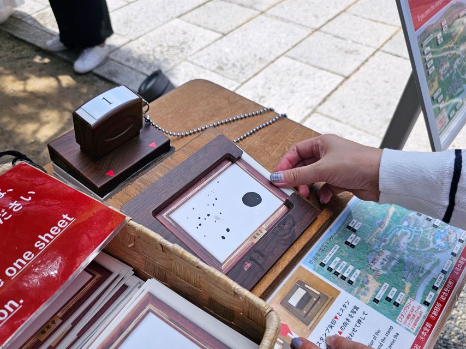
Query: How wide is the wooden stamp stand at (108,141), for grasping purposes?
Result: 12.0 cm.
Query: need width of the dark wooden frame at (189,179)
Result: 18.4 cm.
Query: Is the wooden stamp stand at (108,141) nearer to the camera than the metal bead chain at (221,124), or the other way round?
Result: The wooden stamp stand.
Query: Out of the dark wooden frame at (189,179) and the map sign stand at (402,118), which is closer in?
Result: The dark wooden frame.
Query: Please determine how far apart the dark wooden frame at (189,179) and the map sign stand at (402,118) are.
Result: 44.3 cm.
